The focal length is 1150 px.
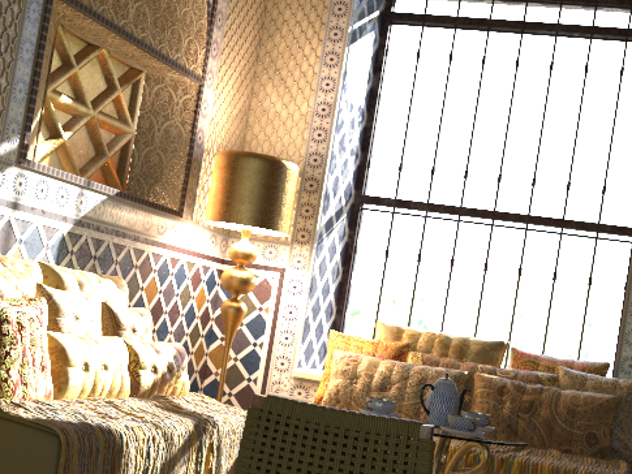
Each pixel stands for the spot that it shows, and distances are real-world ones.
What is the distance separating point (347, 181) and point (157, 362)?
379cm

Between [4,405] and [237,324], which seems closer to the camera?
[4,405]

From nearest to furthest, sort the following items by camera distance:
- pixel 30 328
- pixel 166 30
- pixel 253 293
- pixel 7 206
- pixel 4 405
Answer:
pixel 4 405, pixel 30 328, pixel 7 206, pixel 166 30, pixel 253 293

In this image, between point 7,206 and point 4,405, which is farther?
point 7,206

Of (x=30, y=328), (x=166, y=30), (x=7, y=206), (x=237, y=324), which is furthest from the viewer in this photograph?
(x=237, y=324)

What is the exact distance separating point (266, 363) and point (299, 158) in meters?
1.92

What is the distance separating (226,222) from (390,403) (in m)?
3.23

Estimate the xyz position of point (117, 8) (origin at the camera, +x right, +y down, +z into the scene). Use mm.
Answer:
(-1428, -1647, 8458)

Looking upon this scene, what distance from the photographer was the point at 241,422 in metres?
8.19

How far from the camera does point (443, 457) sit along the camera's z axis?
23.0 ft

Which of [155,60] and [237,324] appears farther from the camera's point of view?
[237,324]

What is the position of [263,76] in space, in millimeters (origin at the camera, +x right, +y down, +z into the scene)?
(-487, -1506, 10925)

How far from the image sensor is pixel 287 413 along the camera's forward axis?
145 inches

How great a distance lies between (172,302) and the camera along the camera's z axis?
9892 millimetres

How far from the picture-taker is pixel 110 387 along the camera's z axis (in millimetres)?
7381

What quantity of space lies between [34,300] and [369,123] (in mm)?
5421

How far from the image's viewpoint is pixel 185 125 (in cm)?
980

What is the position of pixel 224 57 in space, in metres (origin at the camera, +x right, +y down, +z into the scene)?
(-0.80, -1.58, 10.29)

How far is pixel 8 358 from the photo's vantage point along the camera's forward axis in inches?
250

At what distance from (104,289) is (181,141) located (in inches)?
78.0

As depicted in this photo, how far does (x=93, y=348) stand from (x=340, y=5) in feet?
15.8

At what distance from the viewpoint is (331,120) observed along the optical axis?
1065 centimetres

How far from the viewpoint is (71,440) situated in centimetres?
598
